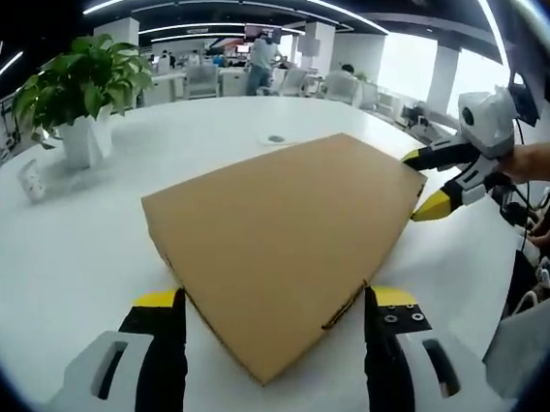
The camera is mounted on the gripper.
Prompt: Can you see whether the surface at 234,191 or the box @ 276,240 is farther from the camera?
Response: The surface at 234,191.

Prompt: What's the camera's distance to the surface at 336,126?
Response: Approx. 64.2 cm.

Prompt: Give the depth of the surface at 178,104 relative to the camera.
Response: Approx. 74.6 cm.

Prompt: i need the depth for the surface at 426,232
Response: Approx. 27.5 cm.

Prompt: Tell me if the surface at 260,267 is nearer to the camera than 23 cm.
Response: Yes.

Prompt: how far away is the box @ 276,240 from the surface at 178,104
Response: Approx. 87.8 cm.

